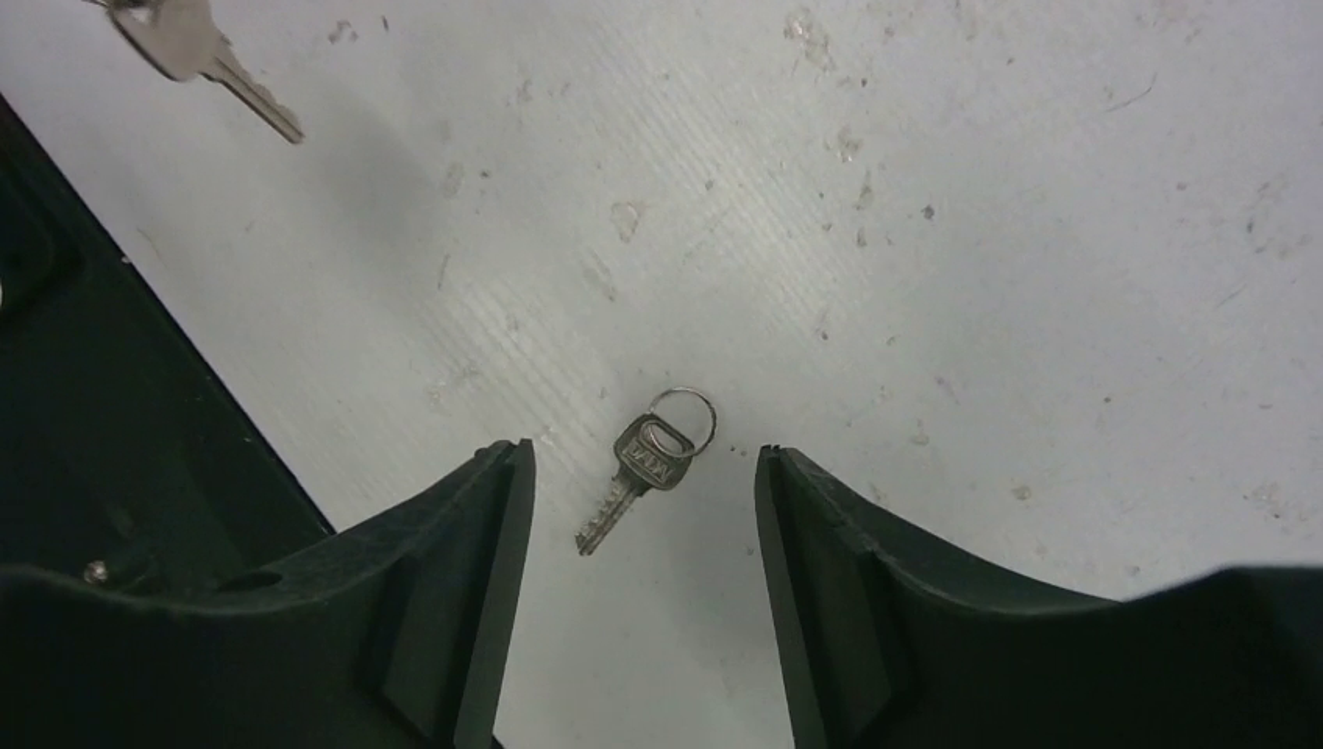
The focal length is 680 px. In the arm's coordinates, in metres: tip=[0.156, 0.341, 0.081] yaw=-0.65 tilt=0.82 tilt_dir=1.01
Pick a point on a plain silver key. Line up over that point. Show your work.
Plain silver key: at (181, 39)
Going straight down, the gripper lands at: (668, 416)
Offset right in the picture ≈ -0.165 m
Offset up in the picture ≈ 0.127 m
Picture right, in the arm's axes = (cos(yaw), sin(yaw)) = (cos(-0.65), sin(-0.65)) = (0.796, -0.605)
Picture up, in the arm's axes = (-sin(yaw), cos(yaw)) = (0.605, 0.796)
Move = offset right * picture right + offset up * picture up = -0.165 * (0.796, -0.605) + 0.127 * (0.605, 0.796) = (-0.055, 0.201) m
Goal = tip + move = (0.156, 0.341) + (-0.055, 0.201) = (0.101, 0.542) m
Length of the move = sqrt((-0.055)^2 + 0.201^2) = 0.208 m
Lined up before the move (within 0.02 m)? 0.208 >= 0.02, so no
